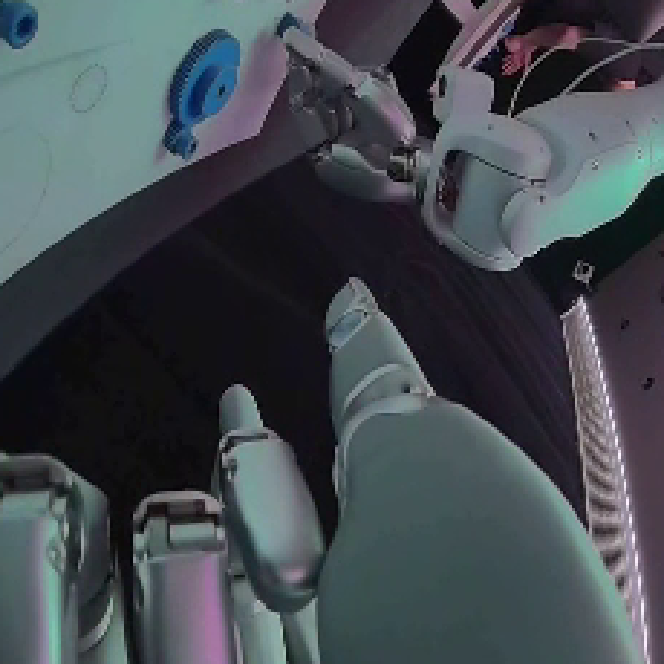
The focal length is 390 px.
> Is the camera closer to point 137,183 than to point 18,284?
No
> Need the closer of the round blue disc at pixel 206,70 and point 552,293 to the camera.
The round blue disc at pixel 206,70
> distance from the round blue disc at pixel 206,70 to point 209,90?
11 mm
